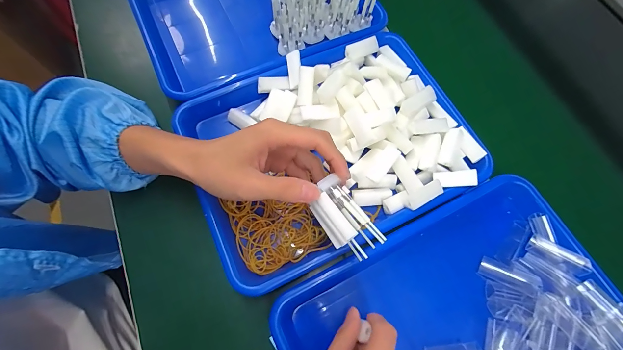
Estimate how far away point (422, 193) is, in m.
0.312
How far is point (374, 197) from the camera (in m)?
0.325
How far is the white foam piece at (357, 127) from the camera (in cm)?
33.1
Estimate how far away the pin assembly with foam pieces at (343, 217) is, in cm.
24.6
